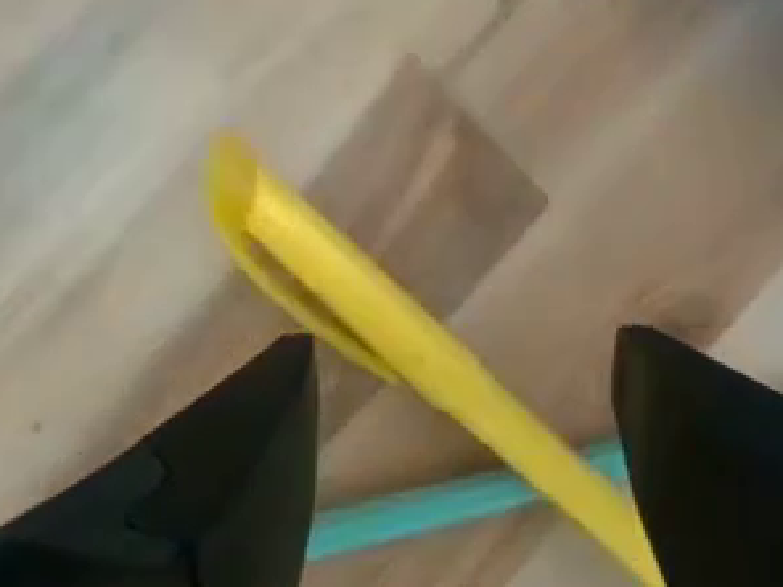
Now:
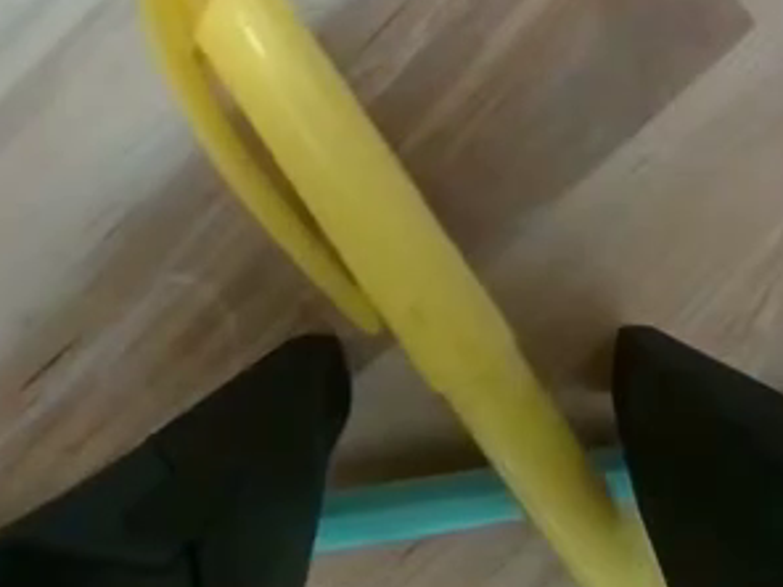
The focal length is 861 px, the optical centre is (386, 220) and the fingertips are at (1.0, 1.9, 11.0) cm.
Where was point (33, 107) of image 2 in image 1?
[91, 292]
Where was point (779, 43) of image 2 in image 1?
[569, 211]
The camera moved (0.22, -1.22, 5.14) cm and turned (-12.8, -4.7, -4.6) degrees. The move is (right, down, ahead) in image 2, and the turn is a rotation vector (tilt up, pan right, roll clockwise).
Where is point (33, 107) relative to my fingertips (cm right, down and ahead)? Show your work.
In image 1: (91, 292)
Lens distortion: small
With the camera's turn undone = (91, 292) rotated by (12.8, 4.7, 4.6) degrees = (169, 79)
Disparity in x = 169 - 33 = 136 px
Pixels from centre = 169 - 386 = -217 px
Depth = (focal length * move right - pixels from centre * move ahead) / disparity = (861 * 0.22 - (-217) * 5.14) / 136 = (189.42 - (-1115.38)) / 136 = 1304.8 / 136 = 9.6 cm
Right of the camera = (x - centre x) * depth / focal length = (33 - 386) * 9.6 / 861 = -3.9 cm
Down from the camera = (y - centre y) * depth / focal length = (107 - 220) * 9.6 / 861 = -1.3 cm
Offset = (right, down, depth) - fingertips = (-3.9, -1.3, 9.6) - (1.0, 1.9, 11.0) = (-4.9, -3.2, -1.4) cm
Between the fingers? no
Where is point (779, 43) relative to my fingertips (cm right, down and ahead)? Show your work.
In image 1: (569, 211)
Lens distortion: small
With the camera's turn undone = (569, 211) rotated by (12.8, 4.7, 4.6) degrees = (659, 31)
Disparity in x = 659 - 779 = -120 px
Pixels from centre = 659 - 386 = 273 px
Depth = (focal length * move right - pixels from centre * move ahead) / disparity = (861 * 0.22 - 273 * 5.14) / (-120) = (189.42 - 1403.22) / (-120) = -1213.8 / (-120) = 10.1 cm
Right of the camera = (x - centre x) * depth / focal length = (779 - 386) * 10.1 / 861 = 4.6 cm
Down from the camera = (y - centre y) * depth / focal length = (43 - 220) * 10.1 / 861 = -2.1 cm
Offset = (right, down, depth) - fingertips = (4.6, -2.1, 10.1) - (1.0, 1.9, 11.0) = (3.6, -4.0, -0.9) cm
Between the fingers? no
